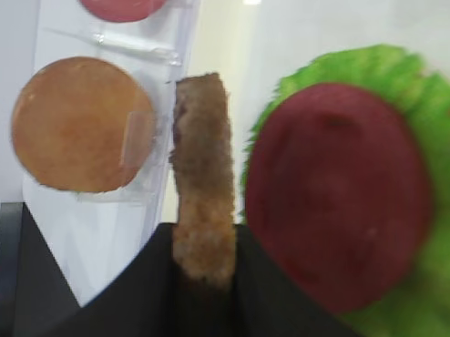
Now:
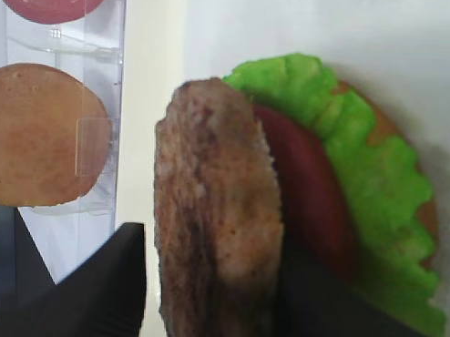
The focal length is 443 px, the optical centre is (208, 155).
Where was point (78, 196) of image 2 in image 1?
[120, 186]
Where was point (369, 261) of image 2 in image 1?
[446, 216]
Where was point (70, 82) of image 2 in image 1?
[126, 78]
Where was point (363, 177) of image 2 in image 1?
[443, 144]
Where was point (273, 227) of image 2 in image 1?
moved
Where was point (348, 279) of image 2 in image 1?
[426, 231]
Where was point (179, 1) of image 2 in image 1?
[247, 7]
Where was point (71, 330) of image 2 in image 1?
on the gripper
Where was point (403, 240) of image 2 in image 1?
out of view
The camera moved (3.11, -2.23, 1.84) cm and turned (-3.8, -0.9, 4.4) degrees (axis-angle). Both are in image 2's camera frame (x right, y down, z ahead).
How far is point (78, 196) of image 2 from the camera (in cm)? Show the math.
Match in image 1: (120, 186)
Lens distortion: small
Corrected for the turn = (120, 186) rotated by (3.8, 0.9, -4.4) degrees = (129, 163)
Shift in x = 129 - 78 = 51 px
Pixels from centre = 129 - 208 = -79 px
Depth = (focal length × move right - pixels from centre × move ahead) / shift = (443 × 3.11 - (-79) × 1.84) / 51 = (1377.73 - (-145.36)) / 51 = 1523.09 / 51 = 29.9 cm
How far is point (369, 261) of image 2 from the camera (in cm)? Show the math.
Match in image 1: (446, 216)
Lens distortion: small
Corrected for the turn = (446, 216) rotated by (3.8, 0.9, -4.4) degrees = (457, 168)
Shift in y = 168 - 261 = -93 px
Pixels from centre = 168 - 155 = 13 px
Depth = (focal length × move down - pixels from centre × move ahead) / shift = (443 × (-2.23) - 13 × 1.84) / (-93) = (-987.89 - 23.92) / (-93) = -1011.81 / (-93) = 10.9 cm
